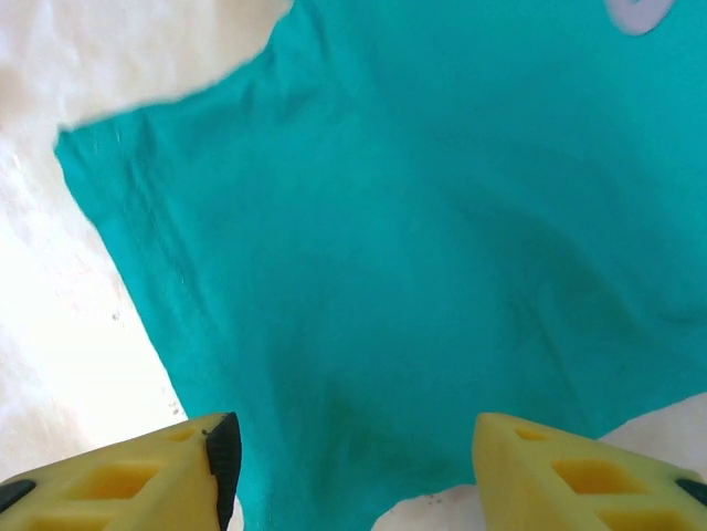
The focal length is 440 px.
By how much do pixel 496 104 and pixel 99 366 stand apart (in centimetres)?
15.7

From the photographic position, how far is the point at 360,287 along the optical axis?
0.145 m

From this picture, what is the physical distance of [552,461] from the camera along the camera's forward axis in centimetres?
6.9

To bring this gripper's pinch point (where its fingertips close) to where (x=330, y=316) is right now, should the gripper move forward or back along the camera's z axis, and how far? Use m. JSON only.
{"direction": "forward", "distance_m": 0.050}

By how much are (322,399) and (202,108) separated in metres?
0.101

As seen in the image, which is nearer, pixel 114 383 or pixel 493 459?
pixel 493 459

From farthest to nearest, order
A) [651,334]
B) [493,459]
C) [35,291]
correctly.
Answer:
[651,334], [35,291], [493,459]

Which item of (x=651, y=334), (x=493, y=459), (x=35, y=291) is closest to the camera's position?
(x=493, y=459)

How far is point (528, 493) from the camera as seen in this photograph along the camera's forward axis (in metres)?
0.066

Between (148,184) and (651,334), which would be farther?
(651,334)

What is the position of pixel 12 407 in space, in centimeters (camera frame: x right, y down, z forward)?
(-10.2, 4.1, 12.9)

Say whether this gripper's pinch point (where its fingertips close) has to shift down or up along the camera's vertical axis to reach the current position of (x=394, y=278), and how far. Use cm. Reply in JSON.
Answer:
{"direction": "up", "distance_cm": 3.3}

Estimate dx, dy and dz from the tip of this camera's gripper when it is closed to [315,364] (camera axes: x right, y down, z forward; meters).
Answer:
(-0.013, -0.004, 0.050)

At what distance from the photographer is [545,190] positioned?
157 millimetres

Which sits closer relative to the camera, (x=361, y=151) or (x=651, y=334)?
(x=361, y=151)

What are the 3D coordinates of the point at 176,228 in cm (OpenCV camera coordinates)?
(-5.5, -1.3, 13.5)

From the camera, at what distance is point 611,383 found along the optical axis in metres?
0.163

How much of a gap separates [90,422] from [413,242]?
117 mm

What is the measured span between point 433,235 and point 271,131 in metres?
0.064

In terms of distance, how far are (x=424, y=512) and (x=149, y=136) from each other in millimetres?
156

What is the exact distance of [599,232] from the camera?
161mm

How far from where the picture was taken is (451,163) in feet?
0.492

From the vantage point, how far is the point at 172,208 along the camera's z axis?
13.4cm

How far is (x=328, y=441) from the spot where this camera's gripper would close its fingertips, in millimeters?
58

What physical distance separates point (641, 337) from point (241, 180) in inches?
6.21

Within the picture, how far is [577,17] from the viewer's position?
159 millimetres

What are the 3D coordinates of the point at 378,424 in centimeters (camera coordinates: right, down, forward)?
(0.8, 5.3, 14.9)
